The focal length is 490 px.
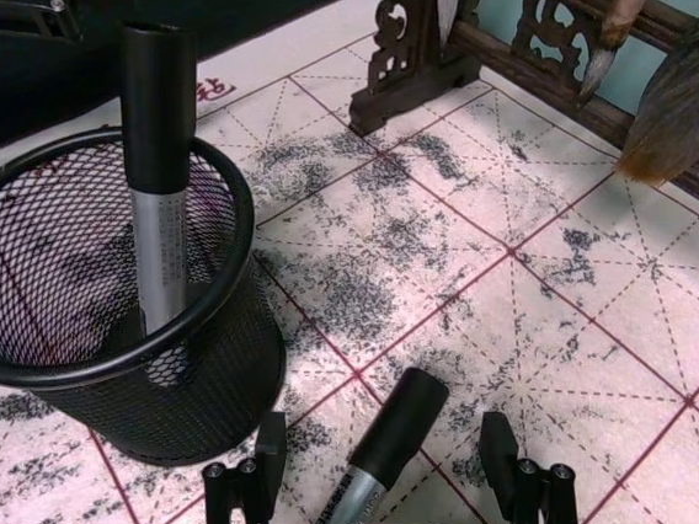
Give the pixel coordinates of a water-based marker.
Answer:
(398, 424)

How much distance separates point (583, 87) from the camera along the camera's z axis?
0.677 feet

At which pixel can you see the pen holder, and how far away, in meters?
(204, 385), 0.149 meters

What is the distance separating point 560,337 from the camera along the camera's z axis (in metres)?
0.215

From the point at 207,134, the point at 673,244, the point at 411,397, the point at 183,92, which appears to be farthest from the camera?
the point at 207,134

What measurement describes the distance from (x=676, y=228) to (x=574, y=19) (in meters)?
0.123

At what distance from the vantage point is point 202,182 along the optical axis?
16.6cm

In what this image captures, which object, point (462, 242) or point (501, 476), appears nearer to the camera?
point (501, 476)

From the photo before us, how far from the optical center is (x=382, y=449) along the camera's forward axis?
17.4cm

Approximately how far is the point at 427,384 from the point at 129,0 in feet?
0.651

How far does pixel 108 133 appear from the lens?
16.3 cm

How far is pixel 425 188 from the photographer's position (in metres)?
0.270

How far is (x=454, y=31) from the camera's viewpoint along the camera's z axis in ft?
0.833

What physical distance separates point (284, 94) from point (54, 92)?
15.3 cm

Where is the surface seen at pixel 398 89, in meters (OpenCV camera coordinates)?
(0.029, -0.102, 0.288)

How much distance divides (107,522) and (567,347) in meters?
0.198

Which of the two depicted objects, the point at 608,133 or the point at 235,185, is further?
the point at 608,133

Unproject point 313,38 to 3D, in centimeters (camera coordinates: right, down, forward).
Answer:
(-2.6, -16.3, 35.7)

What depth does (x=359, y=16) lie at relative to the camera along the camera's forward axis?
0.371 metres
